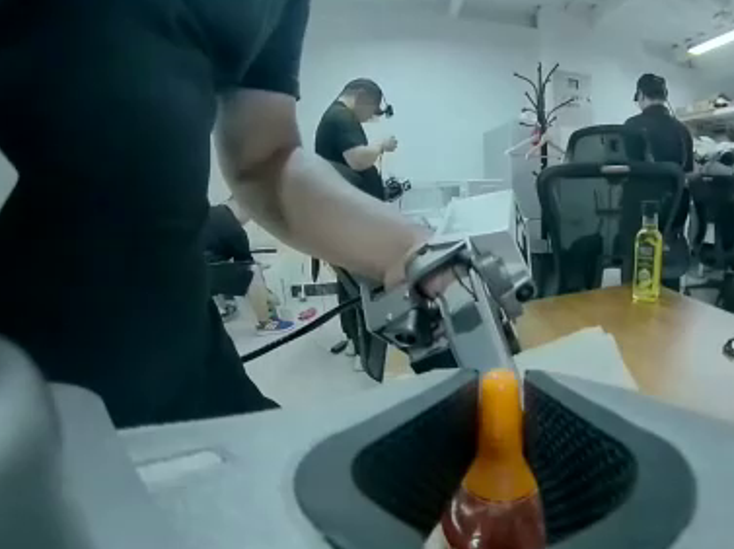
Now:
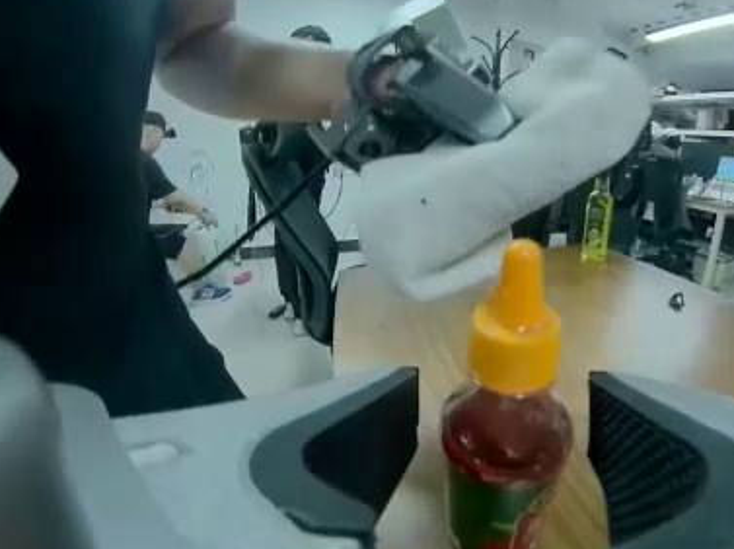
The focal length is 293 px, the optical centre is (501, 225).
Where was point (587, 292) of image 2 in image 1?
[637, 339]
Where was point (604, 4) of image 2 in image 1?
[641, 24]
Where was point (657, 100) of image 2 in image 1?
[707, 115]
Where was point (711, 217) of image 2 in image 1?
out of view
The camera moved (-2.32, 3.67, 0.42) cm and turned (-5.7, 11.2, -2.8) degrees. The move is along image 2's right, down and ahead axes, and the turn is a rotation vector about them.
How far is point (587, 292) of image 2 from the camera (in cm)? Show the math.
Match in image 1: (637, 339)
Lens distortion: too large to triangulate
Estimated depth ≈ 47.5 cm
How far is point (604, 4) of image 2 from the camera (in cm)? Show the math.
Match in image 1: (641, 24)
Lens distortion: too large to triangulate
Estimated depth ≈ 292.2 cm
